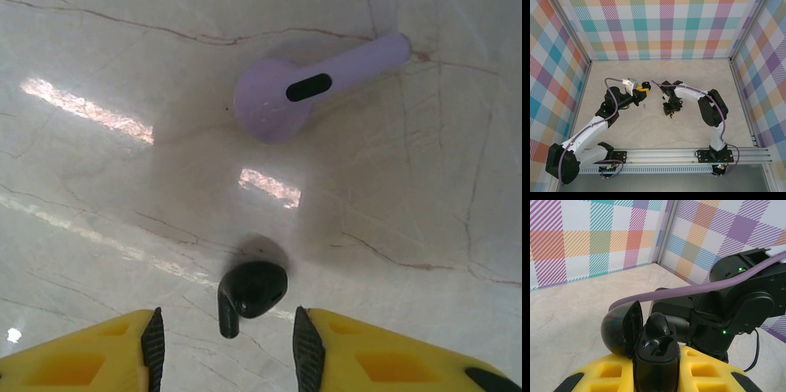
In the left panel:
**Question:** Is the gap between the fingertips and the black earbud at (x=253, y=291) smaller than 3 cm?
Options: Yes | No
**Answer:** Yes

